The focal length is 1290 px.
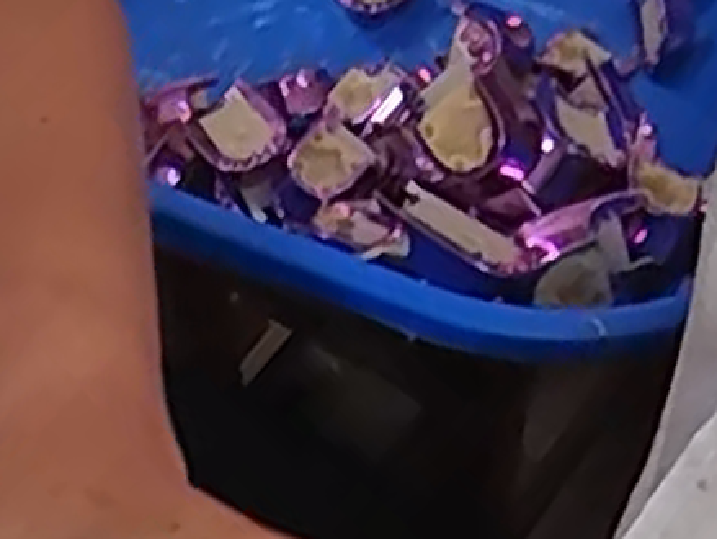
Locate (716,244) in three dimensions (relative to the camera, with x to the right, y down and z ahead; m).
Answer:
(0.099, -0.007, 0.360)

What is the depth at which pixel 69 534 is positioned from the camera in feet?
0.629

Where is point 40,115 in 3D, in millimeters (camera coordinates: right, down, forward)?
(-69, -34, 279)

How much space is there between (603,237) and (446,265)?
0.062 metres

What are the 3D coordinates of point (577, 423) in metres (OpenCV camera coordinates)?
(0.148, 0.105, 0.877)

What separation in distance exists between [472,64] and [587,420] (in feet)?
1.565

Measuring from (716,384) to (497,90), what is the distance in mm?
138

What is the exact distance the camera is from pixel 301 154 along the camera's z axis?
0.571 meters

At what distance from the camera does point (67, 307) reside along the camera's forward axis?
0.244 meters

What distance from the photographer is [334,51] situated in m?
0.702

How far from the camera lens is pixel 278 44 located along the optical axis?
0.712 meters

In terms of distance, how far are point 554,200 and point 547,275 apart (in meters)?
0.031

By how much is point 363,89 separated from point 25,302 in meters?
0.375

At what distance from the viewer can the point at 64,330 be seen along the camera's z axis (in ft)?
0.787

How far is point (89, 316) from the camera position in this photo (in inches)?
9.67

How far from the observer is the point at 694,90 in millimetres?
651

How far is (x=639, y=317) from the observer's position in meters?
0.393

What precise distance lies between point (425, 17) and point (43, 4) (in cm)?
41.9
